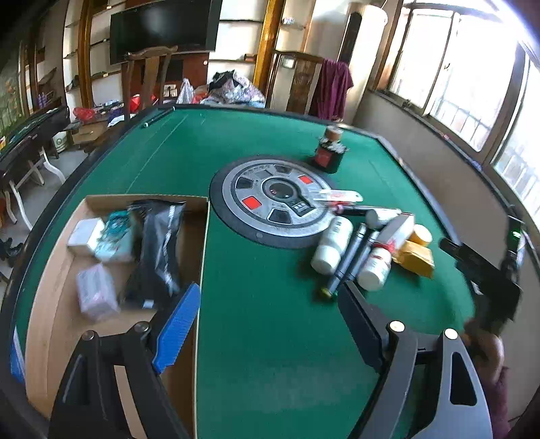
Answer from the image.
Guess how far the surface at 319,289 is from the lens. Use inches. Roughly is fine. 9 inches
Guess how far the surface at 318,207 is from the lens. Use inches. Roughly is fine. 13 inches
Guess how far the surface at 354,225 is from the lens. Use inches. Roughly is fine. 12 inches
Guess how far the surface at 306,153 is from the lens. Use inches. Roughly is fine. 18 inches
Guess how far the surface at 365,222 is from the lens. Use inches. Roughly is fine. 13 inches
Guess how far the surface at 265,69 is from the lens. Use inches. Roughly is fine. 64 inches
